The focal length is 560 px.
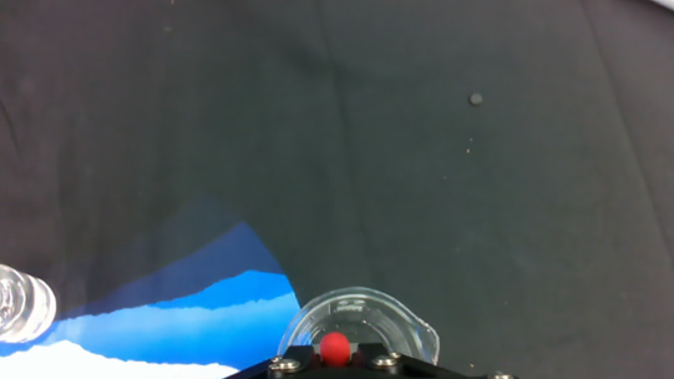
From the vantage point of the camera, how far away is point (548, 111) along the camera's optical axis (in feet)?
1.434

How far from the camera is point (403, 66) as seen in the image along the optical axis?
1.462 feet

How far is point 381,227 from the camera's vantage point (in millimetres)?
407

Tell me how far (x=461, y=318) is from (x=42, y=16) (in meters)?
0.393

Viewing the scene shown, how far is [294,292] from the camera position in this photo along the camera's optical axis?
0.391 meters

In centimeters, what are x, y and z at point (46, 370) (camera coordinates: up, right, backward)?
(-12.0, -19.2, -37.1)

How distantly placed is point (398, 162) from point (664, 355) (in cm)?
22.8

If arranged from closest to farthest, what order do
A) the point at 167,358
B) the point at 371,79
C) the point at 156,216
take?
the point at 167,358, the point at 156,216, the point at 371,79

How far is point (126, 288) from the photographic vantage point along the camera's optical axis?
1.275ft

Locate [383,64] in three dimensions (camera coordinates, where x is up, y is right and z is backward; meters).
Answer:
(0.098, 0.036, -0.446)

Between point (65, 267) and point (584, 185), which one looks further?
point (584, 185)

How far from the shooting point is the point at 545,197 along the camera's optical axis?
0.417 metres

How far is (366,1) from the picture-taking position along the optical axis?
1.514ft

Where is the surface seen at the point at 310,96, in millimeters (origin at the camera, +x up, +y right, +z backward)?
(71, -20, -436)

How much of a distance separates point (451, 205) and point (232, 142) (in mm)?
170

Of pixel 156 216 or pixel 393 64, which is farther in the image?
pixel 393 64

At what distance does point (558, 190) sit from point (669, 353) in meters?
0.134

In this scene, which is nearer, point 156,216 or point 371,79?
point 156,216

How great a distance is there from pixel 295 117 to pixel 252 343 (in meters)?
0.169

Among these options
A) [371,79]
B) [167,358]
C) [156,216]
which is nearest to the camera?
[167,358]

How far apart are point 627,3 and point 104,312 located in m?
0.469

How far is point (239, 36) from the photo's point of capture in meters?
0.449

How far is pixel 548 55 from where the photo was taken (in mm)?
451
